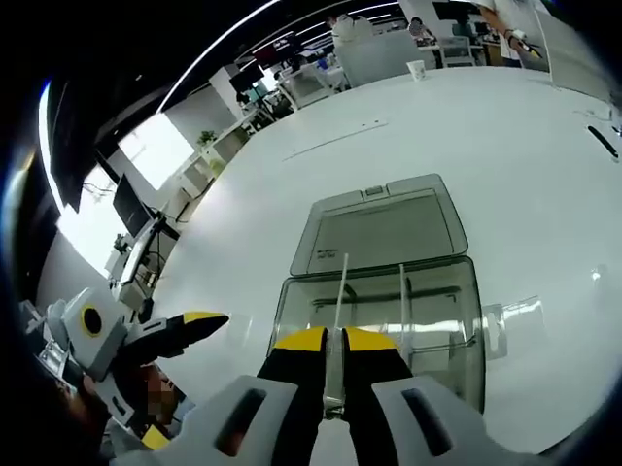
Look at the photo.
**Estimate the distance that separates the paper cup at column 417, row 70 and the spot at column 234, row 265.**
85.5 cm.

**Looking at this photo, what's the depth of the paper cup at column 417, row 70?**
52.3 cm.

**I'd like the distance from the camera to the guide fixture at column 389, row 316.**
16.8 cm.

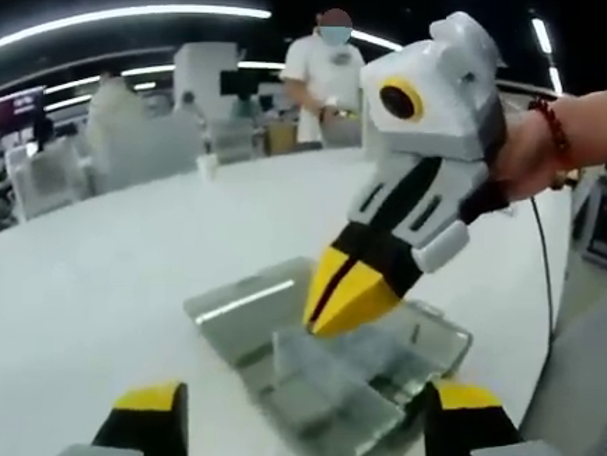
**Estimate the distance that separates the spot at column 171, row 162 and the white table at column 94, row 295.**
100.8 cm.

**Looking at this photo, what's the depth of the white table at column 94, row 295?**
34.4 cm.

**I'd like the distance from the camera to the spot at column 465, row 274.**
38.9 cm.

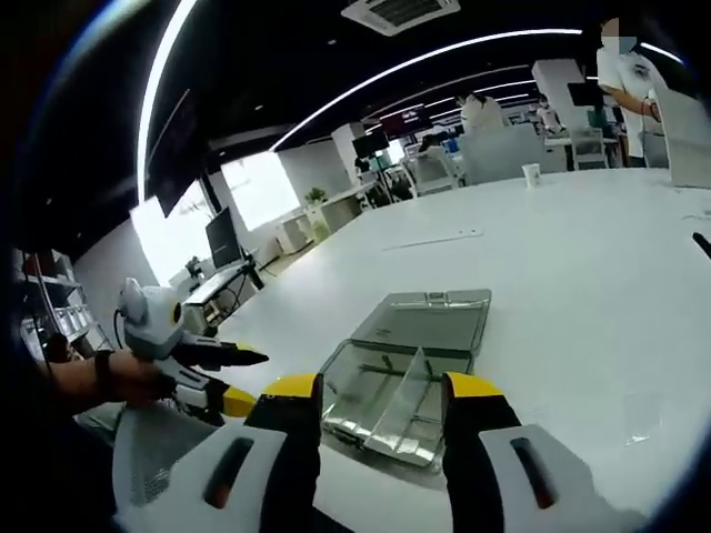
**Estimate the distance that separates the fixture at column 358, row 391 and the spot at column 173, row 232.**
463.8 cm.

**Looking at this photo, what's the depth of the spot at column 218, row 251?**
90.9 cm.

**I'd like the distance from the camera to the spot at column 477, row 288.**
34.8 cm.

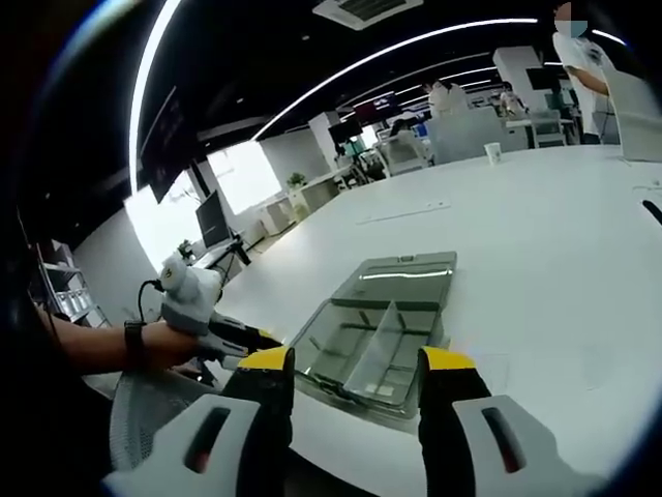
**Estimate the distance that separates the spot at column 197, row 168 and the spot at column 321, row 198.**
353.2 cm.

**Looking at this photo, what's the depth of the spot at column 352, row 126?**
363.7 cm.

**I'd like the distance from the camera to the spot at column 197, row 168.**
82.9 cm.

